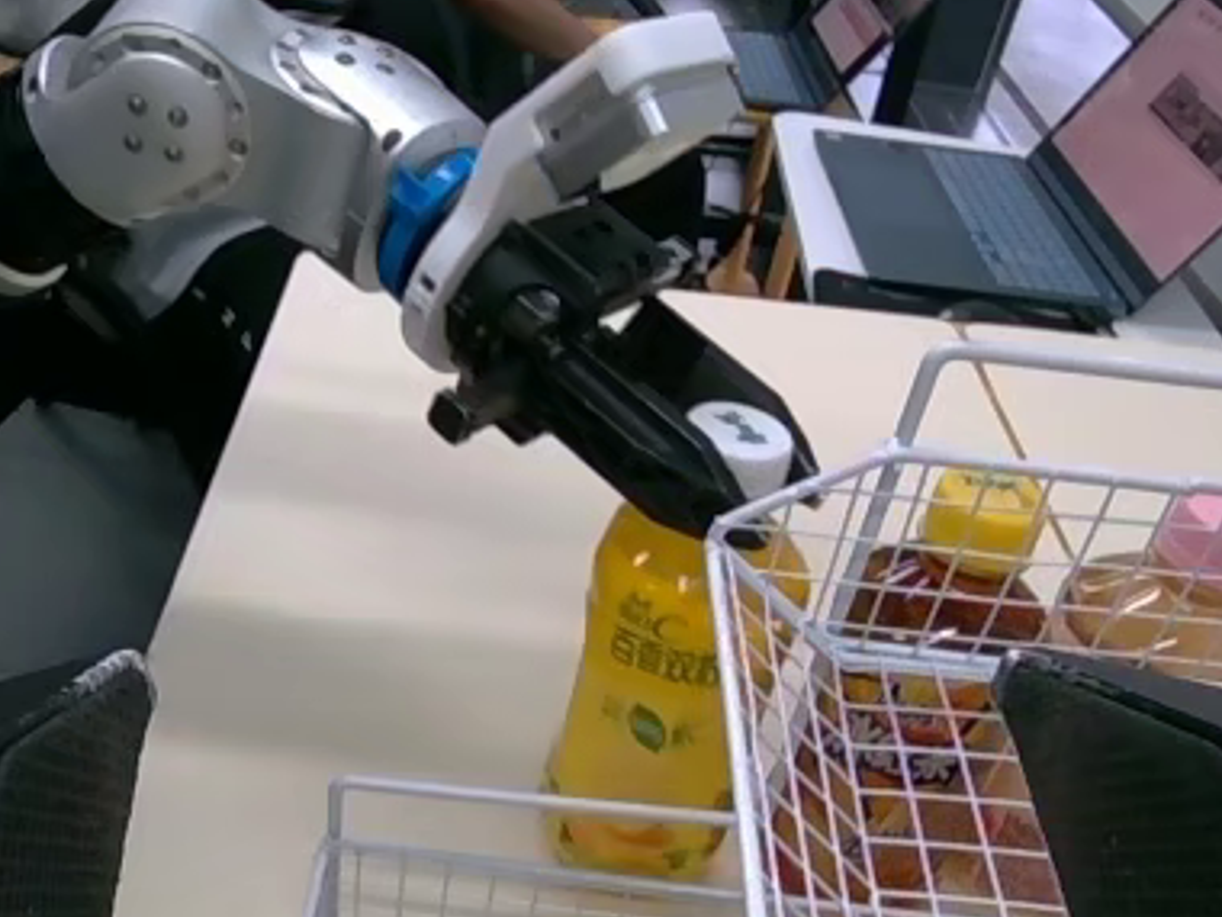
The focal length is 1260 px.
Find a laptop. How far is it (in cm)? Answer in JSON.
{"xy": [1207, 114], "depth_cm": 105.2}
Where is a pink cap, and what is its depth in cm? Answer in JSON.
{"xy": [1213, 535], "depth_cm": 33.3}
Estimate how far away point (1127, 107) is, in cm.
114.4
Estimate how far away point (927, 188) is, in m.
1.193
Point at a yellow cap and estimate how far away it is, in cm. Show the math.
Pixel: (985, 516)
Endpoints: (929, 501), (1036, 537)
Span in the image = √((1036 - 929)² + (537 - 501)²) = 113 px
Real span ≈ 2.8 cm
Depth = focal length · real span / span in the image = 1260 · 2.8 / 113 = 31.2 cm
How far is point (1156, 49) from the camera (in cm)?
113.8
